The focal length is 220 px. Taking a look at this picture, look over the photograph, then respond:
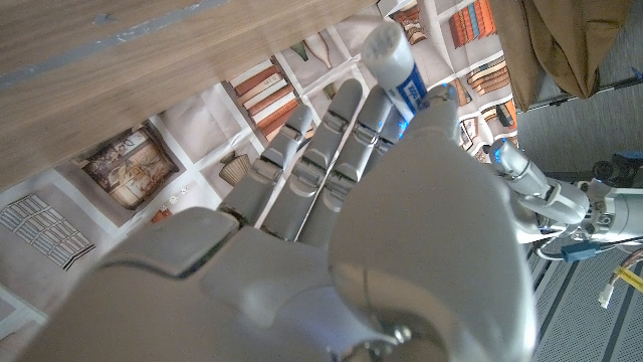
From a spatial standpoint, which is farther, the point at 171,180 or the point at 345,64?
the point at 345,64

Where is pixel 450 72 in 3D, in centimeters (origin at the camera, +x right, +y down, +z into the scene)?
(45.1, -38.6, 80.5)

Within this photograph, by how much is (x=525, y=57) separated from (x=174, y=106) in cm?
187.4

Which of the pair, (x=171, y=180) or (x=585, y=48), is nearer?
(x=171, y=180)

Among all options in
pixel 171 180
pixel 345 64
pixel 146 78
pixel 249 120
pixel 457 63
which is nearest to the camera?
pixel 146 78

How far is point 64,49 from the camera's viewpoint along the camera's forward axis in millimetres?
214

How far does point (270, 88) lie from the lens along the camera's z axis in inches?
22.12

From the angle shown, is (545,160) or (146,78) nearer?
(146,78)

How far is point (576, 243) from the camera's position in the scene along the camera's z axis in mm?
237

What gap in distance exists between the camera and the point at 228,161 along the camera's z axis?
1.740ft

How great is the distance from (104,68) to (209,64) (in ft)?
0.563

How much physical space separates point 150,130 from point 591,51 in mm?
2006

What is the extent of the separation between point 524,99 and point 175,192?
79.88 inches

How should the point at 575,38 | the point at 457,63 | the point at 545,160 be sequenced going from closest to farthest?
1. the point at 457,63
2. the point at 575,38
3. the point at 545,160

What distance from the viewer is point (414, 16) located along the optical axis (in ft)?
2.463

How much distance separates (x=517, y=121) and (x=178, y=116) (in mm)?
2118

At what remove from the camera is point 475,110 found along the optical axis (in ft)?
2.800

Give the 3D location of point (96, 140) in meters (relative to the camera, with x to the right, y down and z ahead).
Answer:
(-0.417, -0.082, 0.408)

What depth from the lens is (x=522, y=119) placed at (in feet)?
5.325

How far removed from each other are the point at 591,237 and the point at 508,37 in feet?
5.323

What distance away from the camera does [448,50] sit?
2.639ft

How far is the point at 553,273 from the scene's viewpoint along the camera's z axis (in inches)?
45.42

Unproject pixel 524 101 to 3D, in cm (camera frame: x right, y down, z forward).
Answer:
(134.8, -54.8, 150.9)
